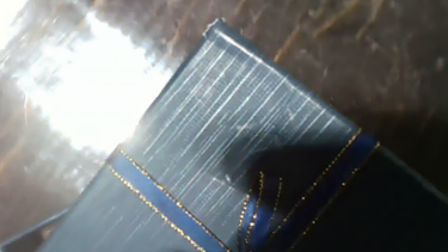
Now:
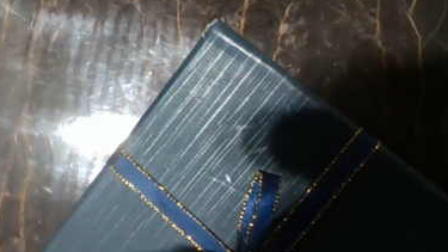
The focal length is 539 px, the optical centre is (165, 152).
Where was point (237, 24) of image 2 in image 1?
hidden
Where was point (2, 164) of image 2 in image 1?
out of view
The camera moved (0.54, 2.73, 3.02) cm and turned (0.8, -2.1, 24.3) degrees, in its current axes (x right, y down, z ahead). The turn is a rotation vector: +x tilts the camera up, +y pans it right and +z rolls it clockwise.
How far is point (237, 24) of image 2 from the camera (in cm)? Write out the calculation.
Same point in image 1: hidden, so can't triangulate
Depth ≈ 33.1 cm
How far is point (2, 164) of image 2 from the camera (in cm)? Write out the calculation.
Same point in image 1: out of view, so can't triangulate
Depth ≈ 33.7 cm
